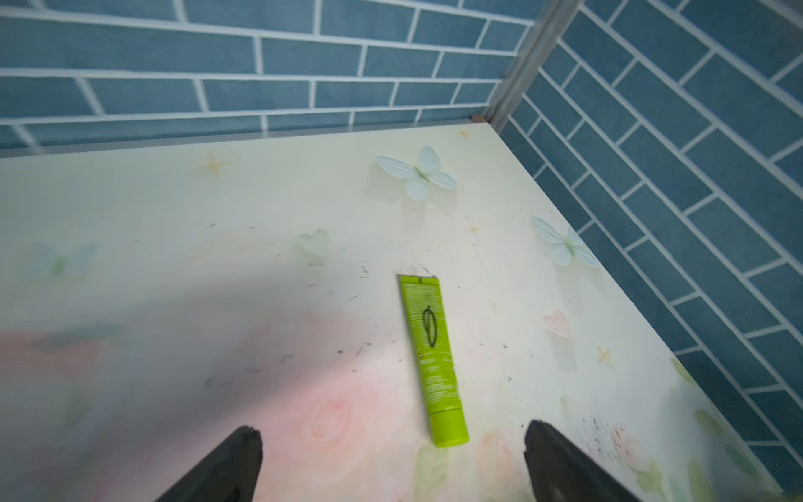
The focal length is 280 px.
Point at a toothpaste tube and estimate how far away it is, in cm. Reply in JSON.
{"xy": [430, 360], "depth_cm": 24.9}
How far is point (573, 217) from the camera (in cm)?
48.3
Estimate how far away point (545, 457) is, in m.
0.08
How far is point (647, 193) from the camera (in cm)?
39.6
